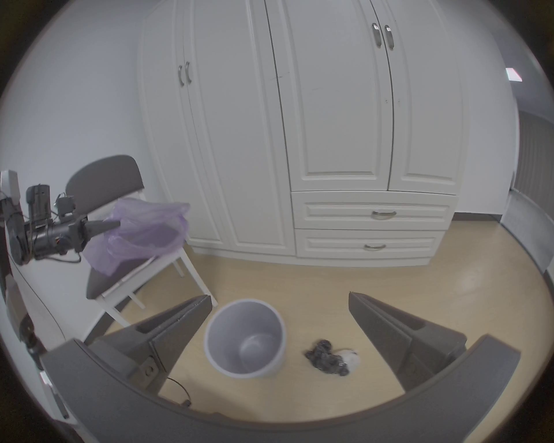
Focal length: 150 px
Looking at this photo, would you say the surface at column 346, row 336 is nearer to the camera than the surface at column 217, row 307?
yes
Need depth of the surface at column 207, row 336 from the camera. Give it in cm. Digits only.
33.1
Judge whether the surface at column 221, row 263 lies more than 44 centimetres away from the camera.
yes
I need the actual distance from the surface at column 346, row 336 to the surface at column 344, row 150, not the on-screen one. Give it in cm. Digits only.
70.7
